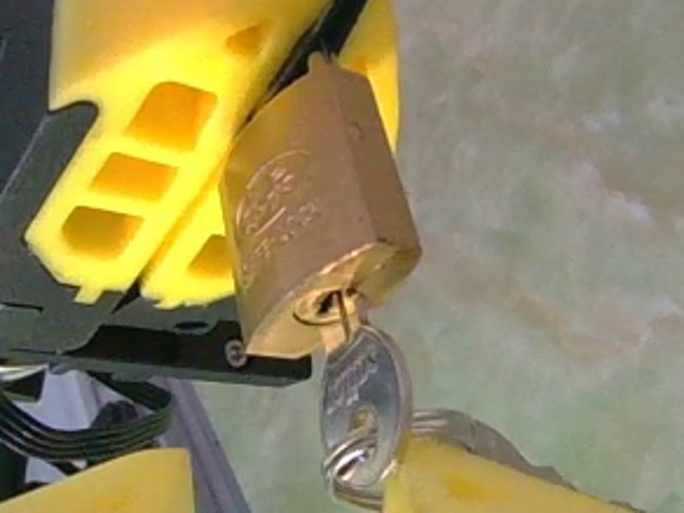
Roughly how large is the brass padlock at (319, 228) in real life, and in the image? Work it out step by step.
Real span ≈ 2.8 cm
Edges: (293, 82), (337, 322)
Span in pixels = √((337 - 293)² + (322 - 82)²) = 244 px
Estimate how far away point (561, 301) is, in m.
0.277
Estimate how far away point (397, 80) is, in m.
0.120
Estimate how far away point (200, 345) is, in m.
0.165
